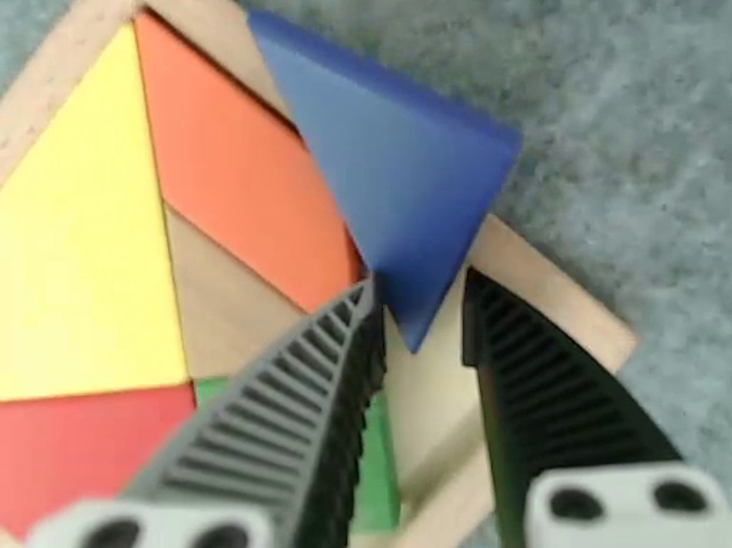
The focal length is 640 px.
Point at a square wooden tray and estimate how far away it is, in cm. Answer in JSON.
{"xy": [563, 292], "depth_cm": 12.0}
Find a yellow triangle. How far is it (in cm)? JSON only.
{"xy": [79, 242], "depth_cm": 12.7}
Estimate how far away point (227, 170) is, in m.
0.123
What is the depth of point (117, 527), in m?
0.070
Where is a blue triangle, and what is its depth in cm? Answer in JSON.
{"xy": [392, 164], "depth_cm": 11.0}
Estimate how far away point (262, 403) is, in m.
0.092
